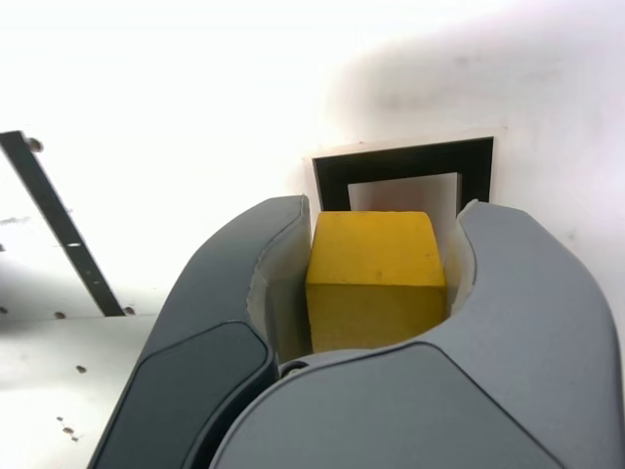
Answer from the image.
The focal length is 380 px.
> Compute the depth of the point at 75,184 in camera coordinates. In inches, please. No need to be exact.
10
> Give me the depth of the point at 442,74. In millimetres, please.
187
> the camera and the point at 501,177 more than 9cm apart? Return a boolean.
True
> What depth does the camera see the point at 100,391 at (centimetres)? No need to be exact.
36
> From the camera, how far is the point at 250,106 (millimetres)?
205
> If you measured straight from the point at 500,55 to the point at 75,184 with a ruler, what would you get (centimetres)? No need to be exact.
25
